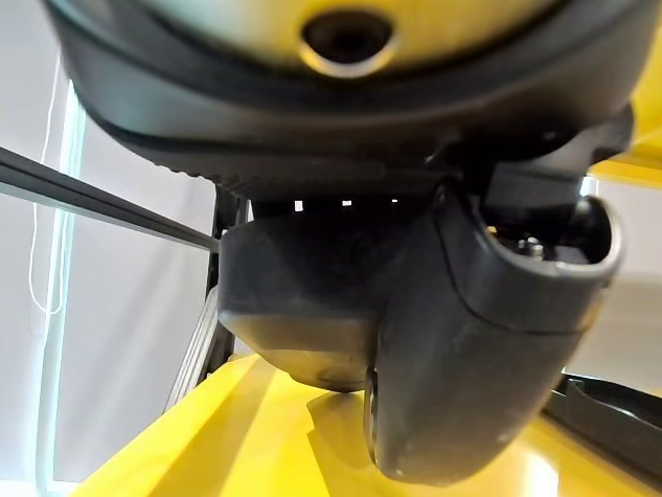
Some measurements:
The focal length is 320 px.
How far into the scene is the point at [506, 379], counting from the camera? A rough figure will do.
6 centimetres

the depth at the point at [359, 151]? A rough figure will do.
6 centimetres

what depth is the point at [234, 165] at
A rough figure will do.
7 centimetres

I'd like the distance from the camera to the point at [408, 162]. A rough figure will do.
6 centimetres

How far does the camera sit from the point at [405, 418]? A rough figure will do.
8 centimetres

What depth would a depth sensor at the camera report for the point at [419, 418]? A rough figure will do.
8 centimetres

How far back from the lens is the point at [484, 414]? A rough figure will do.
7 centimetres

